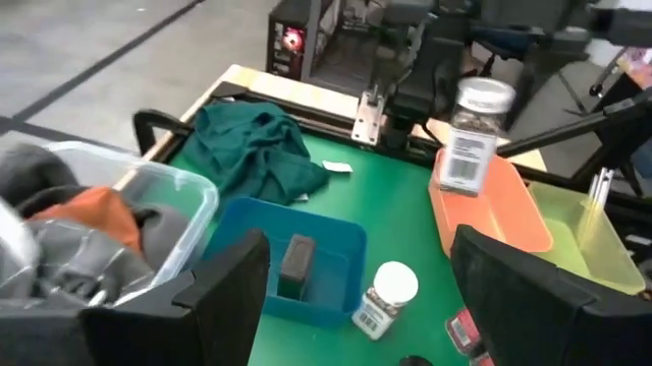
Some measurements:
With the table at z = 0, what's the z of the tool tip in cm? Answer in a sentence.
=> The tool tip's height over the table is 31.8 cm.
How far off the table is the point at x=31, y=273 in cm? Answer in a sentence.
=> Relative to the table, the height of the point at x=31, y=273 is 14.5 cm.
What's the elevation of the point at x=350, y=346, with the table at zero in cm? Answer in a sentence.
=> The point at x=350, y=346 is 0.0 cm above the table.
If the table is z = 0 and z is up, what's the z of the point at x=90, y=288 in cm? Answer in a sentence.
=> Measured up from the table, the point at x=90, y=288 is at 13.2 cm.
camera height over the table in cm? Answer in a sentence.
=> The camera is 40.7 cm above the table.
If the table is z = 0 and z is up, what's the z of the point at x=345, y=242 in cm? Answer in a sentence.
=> Relative to the table, the height of the point at x=345, y=242 is 2.8 cm.
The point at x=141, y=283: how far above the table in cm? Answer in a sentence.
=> The point at x=141, y=283 is 13.0 cm above the table.
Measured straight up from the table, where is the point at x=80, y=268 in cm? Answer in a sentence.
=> Relative to the table, the height of the point at x=80, y=268 is 14.4 cm.
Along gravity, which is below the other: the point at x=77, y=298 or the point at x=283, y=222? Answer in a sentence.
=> The one that's lower is the point at x=283, y=222.
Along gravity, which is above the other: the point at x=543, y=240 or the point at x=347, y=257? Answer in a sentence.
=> Of the point at x=543, y=240 and the point at x=347, y=257, the point at x=543, y=240 is higher.
